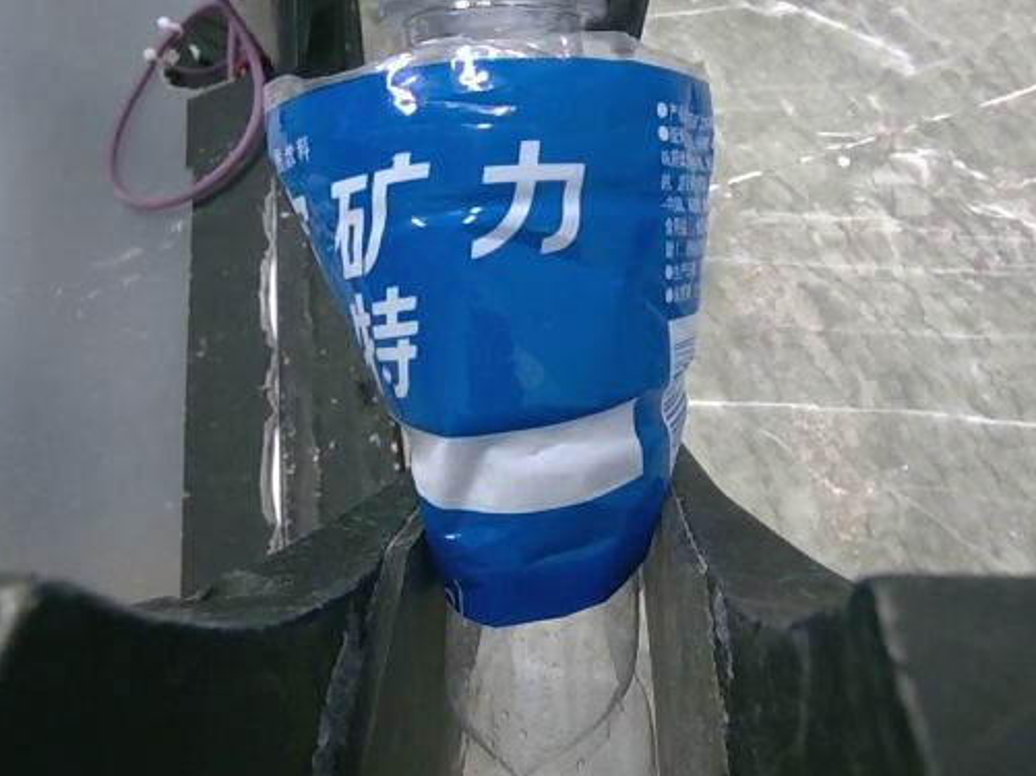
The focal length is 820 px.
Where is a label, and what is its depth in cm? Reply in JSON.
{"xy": [505, 212], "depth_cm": 8.8}
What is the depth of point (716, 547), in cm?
8.8
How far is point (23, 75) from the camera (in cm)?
61.6
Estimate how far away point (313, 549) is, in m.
0.09
